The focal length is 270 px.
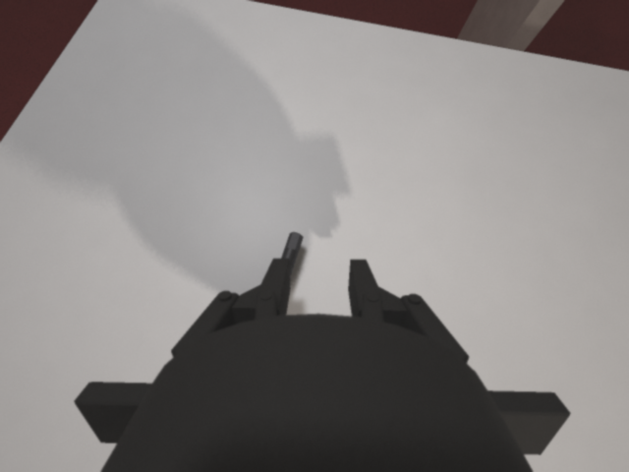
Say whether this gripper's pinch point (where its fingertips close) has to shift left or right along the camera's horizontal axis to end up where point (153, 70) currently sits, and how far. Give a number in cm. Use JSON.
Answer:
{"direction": "left", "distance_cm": 12.2}

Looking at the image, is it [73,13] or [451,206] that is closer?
[451,206]

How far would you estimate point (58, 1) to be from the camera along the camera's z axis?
131.7 centimetres

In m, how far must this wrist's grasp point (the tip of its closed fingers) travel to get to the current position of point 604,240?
0.19

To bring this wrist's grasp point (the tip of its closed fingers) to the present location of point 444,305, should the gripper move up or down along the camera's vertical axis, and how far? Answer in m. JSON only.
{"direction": "down", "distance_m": 0.021}

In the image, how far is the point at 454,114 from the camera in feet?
0.66

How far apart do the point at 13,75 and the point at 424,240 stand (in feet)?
5.96

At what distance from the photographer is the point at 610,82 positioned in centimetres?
22.1

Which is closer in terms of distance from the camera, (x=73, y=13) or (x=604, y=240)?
(x=604, y=240)

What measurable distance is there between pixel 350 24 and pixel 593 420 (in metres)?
0.31

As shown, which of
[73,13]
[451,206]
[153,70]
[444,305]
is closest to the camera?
[444,305]

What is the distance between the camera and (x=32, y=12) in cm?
128.7

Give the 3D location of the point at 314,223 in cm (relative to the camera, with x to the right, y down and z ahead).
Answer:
(0.0, -0.8, 17.0)

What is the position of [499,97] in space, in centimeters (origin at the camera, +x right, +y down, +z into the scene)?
(14.2, -10.6, 21.0)

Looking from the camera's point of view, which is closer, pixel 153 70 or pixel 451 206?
pixel 451 206

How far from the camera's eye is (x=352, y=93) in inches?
8.04

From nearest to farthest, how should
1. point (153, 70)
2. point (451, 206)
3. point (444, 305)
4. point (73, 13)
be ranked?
1. point (444, 305)
2. point (451, 206)
3. point (153, 70)
4. point (73, 13)

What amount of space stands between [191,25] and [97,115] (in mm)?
105

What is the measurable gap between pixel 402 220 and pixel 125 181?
0.18 metres

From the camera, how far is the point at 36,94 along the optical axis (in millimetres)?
191

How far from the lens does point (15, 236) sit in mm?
158

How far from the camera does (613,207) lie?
0.601 ft

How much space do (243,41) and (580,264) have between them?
11.16 inches

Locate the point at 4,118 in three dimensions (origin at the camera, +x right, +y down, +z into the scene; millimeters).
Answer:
(-1244, -471, 1095)

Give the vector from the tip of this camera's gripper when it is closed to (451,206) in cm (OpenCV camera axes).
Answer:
(8.7, -3.8, 4.7)

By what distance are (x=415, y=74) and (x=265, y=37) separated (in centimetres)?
12.2

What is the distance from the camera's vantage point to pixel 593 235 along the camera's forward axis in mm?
176
